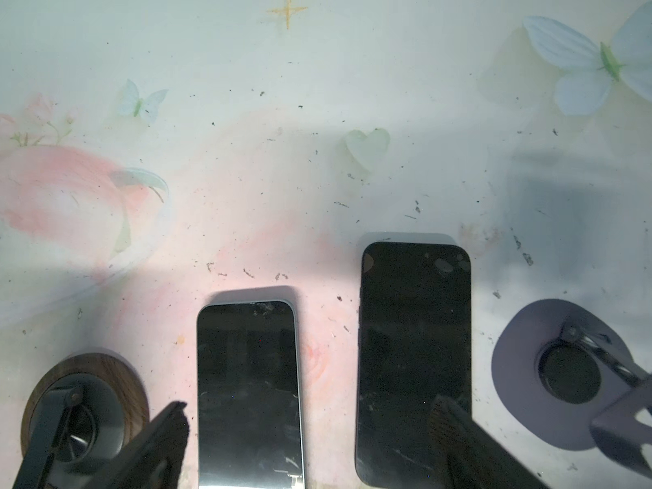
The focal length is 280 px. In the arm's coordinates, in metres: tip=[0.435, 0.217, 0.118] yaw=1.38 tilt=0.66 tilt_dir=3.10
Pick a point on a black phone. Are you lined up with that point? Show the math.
Black phone: at (416, 279)
Going straight down, the gripper lands at: (317, 360)
Error right in the image ≈ 0.068 m
Error up in the image ≈ 0.052 m
Image right, in the arm's axes = (cos(yaw), sin(yaw)) = (cos(1.38), sin(1.38)) = (0.190, 0.982)
Image up, in the arm's axes = (-sin(yaw), cos(yaw)) = (-0.982, 0.190)
Move = error right × image right + error up × image up = 0.068 × (0.190, 0.982) + 0.052 × (-0.982, 0.190) = (-0.038, 0.077) m
Goal = tip + move = (0.435, 0.217) + (-0.038, 0.077) = (0.397, 0.294) m
Distance to move = √((-0.038)² + 0.077²) = 0.086 m
Lined up (within 0.02 m)? 0.086 ≥ 0.02, so no
